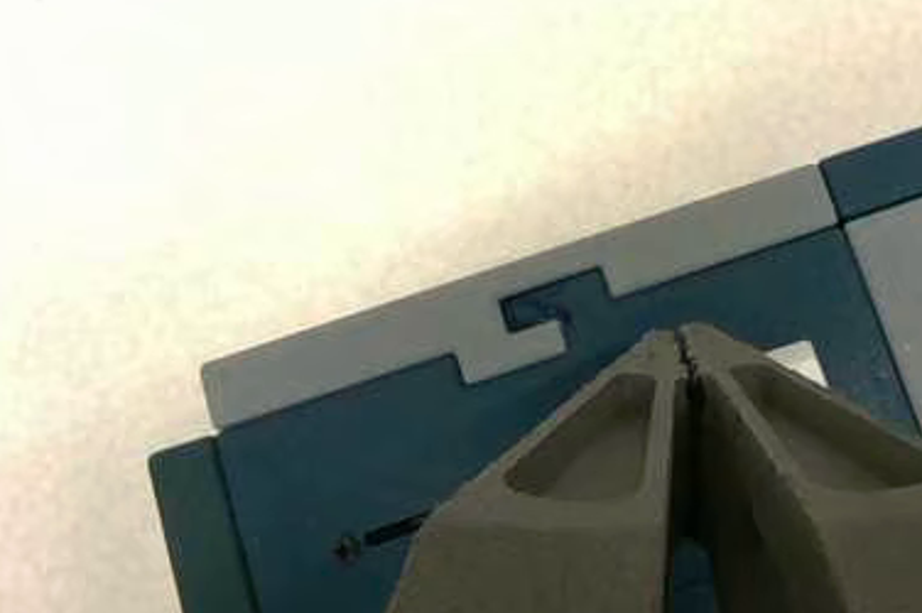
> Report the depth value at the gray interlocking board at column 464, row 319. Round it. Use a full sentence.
Measured from the camera, the gray interlocking board at column 464, row 319 is 0.16 metres away.
